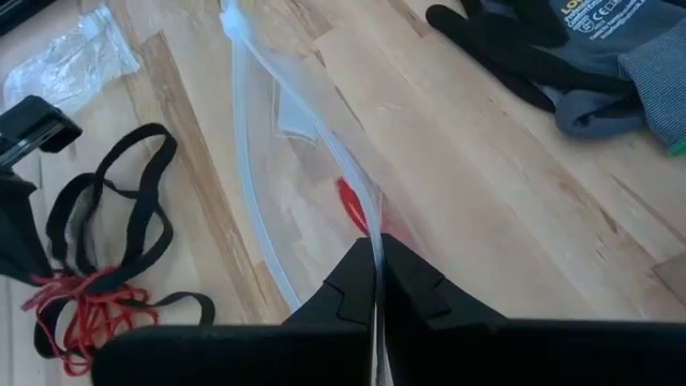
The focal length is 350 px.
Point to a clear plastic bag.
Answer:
(284, 119)

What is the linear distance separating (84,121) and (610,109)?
0.476 metres

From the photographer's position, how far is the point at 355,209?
25.4 centimetres

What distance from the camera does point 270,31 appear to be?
346mm

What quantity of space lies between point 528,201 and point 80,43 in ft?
1.723

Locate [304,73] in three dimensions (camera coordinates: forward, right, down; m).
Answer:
(0.314, -0.032, -0.108)

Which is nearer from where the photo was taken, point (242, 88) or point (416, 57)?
point (416, 57)

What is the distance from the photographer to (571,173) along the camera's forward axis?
8.76 inches

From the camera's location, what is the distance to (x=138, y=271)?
282 millimetres

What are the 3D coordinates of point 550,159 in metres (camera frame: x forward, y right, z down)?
(0.230, 0.139, -0.022)

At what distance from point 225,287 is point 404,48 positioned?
24.1 centimetres

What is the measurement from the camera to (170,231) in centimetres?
28.6

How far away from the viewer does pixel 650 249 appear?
0.197 m

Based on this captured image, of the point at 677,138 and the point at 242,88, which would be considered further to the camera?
the point at 242,88

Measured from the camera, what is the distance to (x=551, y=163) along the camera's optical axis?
0.228 meters

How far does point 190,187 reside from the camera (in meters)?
0.303

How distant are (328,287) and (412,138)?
20.9 cm

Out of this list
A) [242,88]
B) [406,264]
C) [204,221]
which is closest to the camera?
[406,264]
